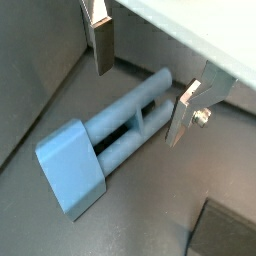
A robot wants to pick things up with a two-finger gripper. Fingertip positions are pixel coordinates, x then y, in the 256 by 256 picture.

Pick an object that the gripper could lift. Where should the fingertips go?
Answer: [[43, 197], [104, 146]]

